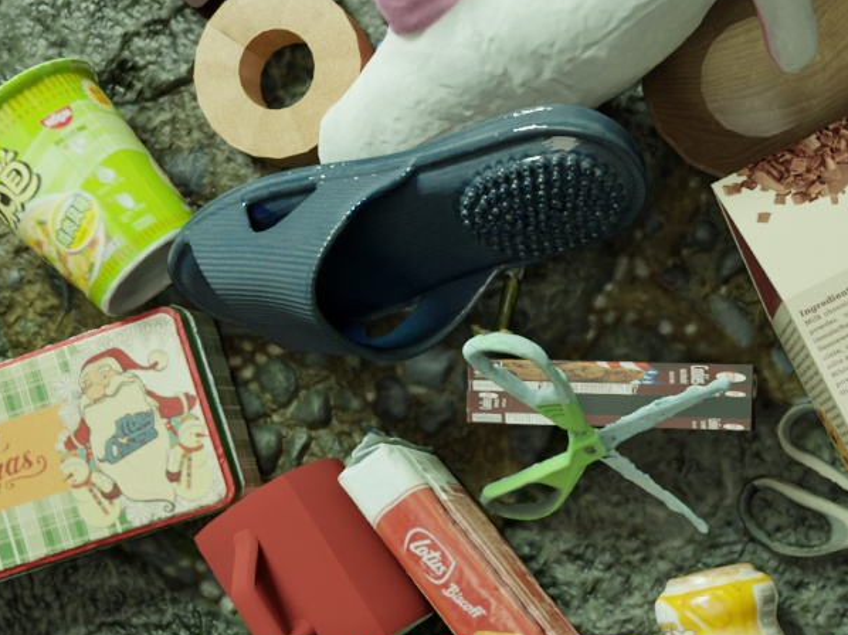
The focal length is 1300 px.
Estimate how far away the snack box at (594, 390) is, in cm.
66.0
